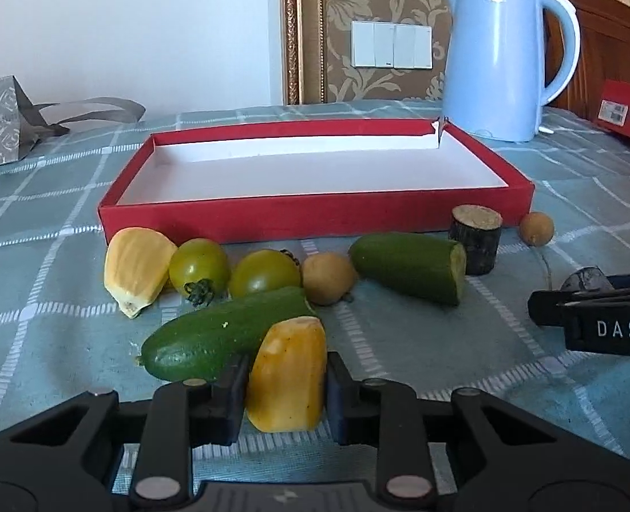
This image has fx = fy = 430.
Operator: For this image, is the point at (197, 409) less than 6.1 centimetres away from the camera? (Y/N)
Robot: N.
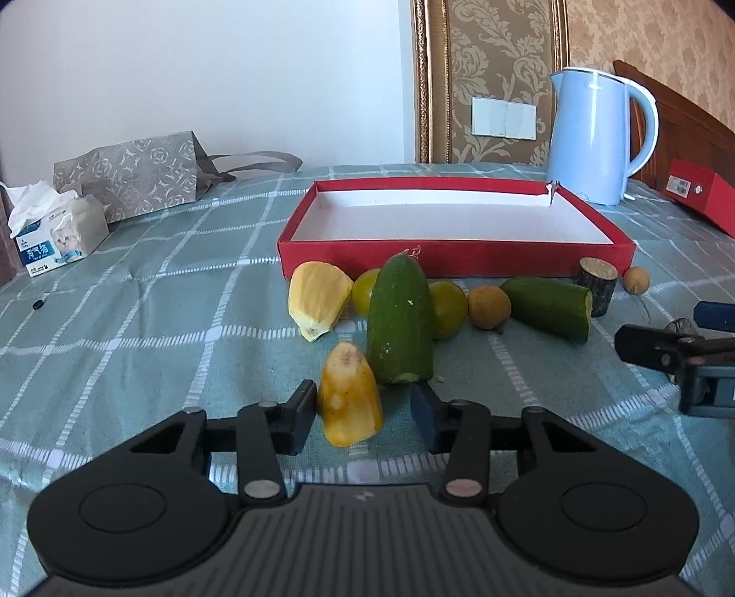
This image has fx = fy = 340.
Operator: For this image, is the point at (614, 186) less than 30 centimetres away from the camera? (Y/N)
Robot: N.
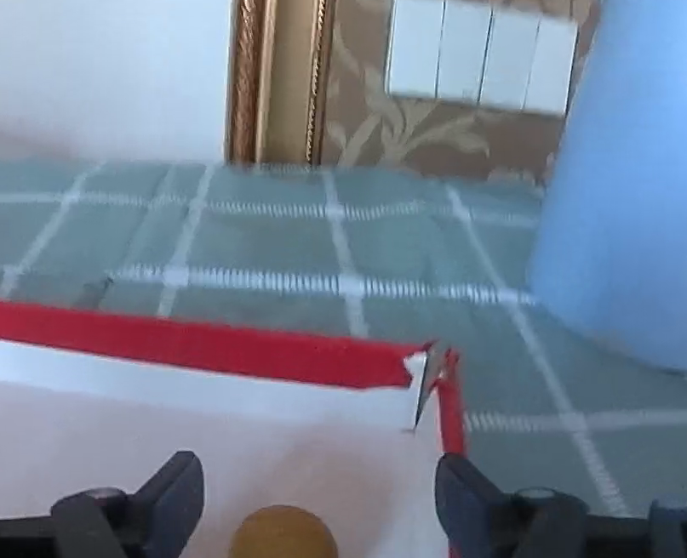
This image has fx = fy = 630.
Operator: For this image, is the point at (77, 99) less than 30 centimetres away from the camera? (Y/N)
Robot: N.
